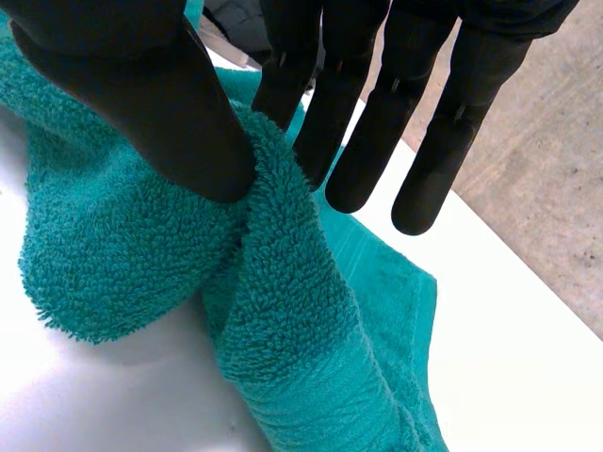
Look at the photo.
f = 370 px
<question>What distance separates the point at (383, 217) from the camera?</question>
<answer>Approx. 40.3 cm.</answer>
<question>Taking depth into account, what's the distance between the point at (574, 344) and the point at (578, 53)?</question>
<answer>Approx. 43.3 cm.</answer>
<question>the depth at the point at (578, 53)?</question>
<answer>Approx. 56.3 cm.</answer>
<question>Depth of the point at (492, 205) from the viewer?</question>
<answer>Approx. 65.4 cm.</answer>
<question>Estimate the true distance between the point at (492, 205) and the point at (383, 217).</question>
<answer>Approx. 35.6 cm.</answer>
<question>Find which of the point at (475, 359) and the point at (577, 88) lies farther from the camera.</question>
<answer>The point at (577, 88).</answer>
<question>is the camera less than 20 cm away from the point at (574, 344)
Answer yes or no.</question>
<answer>No.</answer>
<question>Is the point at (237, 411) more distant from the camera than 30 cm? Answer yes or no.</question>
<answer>No.</answer>
